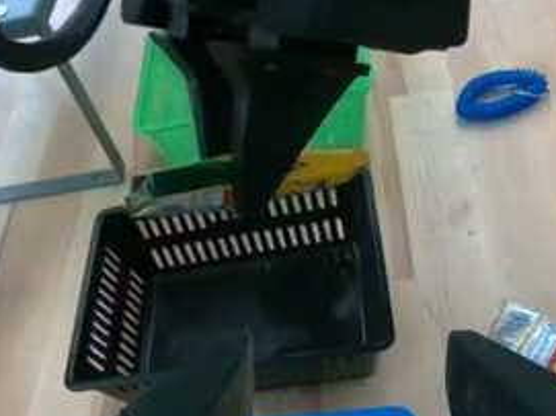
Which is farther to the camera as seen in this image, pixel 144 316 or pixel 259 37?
pixel 144 316

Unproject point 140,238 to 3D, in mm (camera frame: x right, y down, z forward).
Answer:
(-79, 18, 384)

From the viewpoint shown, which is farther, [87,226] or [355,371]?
[87,226]

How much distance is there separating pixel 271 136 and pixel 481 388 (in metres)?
0.186

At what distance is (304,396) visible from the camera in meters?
0.333

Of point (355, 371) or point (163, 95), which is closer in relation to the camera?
point (355, 371)

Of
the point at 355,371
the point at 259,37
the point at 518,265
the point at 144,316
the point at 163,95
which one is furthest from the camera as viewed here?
the point at 163,95

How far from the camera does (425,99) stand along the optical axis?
458mm

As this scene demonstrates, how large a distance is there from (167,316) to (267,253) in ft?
0.226

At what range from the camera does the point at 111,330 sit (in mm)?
349

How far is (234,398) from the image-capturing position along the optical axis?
0.084 m

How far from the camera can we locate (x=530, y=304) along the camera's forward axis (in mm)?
339

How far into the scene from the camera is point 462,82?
18.13 inches

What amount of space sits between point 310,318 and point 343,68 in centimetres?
15.8

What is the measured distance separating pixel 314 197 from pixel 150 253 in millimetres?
103

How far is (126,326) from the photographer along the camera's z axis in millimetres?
363

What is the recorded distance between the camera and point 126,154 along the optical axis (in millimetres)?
490

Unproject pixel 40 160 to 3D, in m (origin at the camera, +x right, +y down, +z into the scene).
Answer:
(-0.180, -0.035, 0.508)

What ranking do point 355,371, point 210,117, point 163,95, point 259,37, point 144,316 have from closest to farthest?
point 259,37
point 210,117
point 355,371
point 144,316
point 163,95

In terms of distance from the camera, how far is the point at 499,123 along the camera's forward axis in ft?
1.398

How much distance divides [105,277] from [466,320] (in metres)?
0.193

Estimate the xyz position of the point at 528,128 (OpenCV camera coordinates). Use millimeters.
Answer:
(158, -50, 419)

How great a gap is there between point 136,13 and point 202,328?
0.559ft
